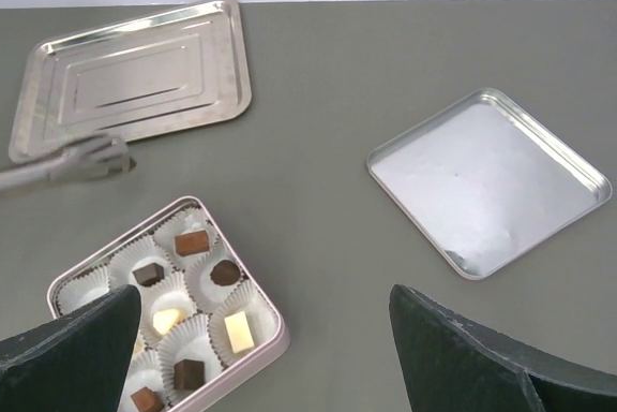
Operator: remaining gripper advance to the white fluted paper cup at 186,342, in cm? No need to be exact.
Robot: Roughly 10 centimetres
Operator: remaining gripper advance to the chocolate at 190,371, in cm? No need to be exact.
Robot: Roughly 7 centimetres
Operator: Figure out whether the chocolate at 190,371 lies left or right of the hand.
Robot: Left
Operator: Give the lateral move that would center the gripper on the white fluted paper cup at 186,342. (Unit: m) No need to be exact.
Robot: Left by 0.08 metres
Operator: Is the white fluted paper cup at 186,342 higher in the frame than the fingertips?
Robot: No
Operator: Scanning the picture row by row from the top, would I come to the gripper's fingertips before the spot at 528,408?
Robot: Yes
